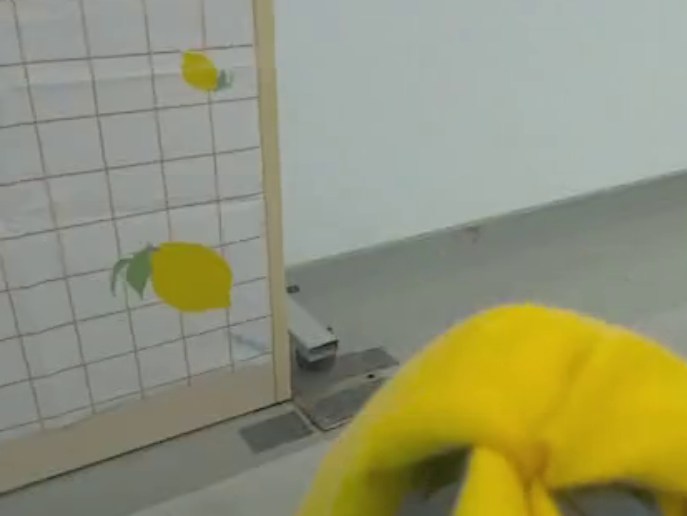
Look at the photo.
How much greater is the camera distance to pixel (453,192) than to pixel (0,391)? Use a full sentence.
Relative to pixel (0,391), pixel (453,192) is further back by 1.4 ft.
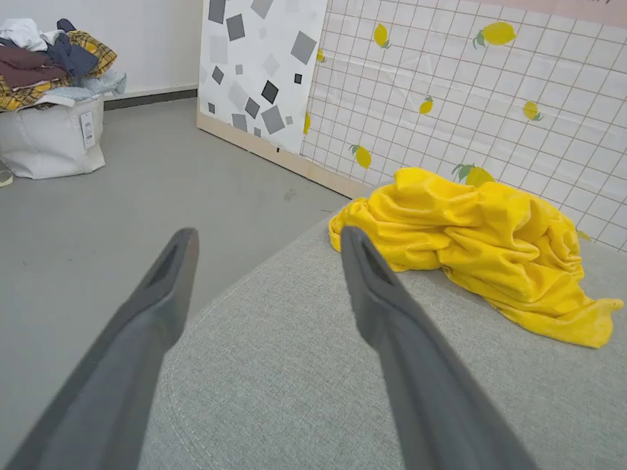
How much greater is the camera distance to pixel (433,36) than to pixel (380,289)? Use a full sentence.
Relative to pixel (380,289), pixel (433,36) is further back by 2.8 ft.
